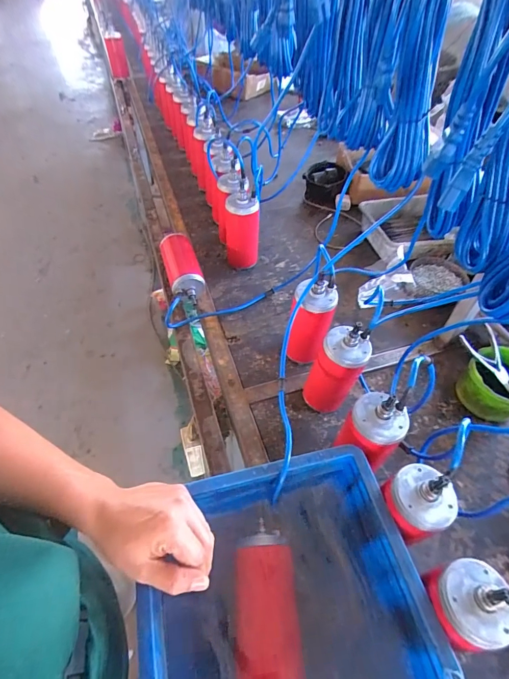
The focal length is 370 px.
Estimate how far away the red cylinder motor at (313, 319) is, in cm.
67.2
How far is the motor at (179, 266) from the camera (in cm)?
86.3
